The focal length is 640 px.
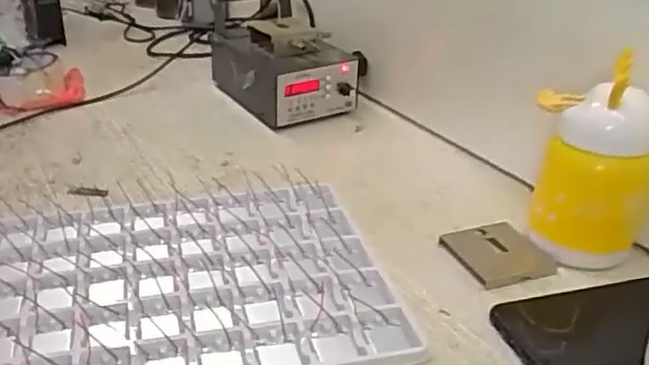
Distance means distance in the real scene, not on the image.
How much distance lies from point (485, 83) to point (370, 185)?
0.584ft

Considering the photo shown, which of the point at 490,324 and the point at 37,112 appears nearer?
the point at 490,324

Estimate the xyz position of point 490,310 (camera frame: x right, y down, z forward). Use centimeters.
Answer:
(11.8, 9.2, 48.3)

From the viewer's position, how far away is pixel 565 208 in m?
0.53

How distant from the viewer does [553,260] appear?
0.54 metres

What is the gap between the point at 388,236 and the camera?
57.0cm

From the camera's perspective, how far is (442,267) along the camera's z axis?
52.5 centimetres

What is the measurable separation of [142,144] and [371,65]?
29.9cm

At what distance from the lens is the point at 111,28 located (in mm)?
1056

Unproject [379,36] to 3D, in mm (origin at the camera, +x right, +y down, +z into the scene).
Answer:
(63, -174, 791)

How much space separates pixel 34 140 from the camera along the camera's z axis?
0.70 m

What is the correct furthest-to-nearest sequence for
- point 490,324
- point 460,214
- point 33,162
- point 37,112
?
point 37,112 → point 33,162 → point 460,214 → point 490,324

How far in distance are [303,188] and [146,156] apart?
186 millimetres

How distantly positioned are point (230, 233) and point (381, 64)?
351mm

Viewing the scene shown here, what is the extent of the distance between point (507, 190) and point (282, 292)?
271 millimetres

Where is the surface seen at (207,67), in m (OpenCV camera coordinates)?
(-0.166, -0.162, 0.898)

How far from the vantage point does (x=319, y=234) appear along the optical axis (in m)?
0.55

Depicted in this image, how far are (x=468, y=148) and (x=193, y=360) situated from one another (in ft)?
1.35

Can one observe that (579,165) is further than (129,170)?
No

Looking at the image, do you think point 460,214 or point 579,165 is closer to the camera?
point 579,165

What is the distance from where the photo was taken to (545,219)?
53.3cm

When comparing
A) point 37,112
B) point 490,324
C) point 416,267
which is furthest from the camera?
point 37,112

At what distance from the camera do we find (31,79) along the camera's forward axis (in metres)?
0.76
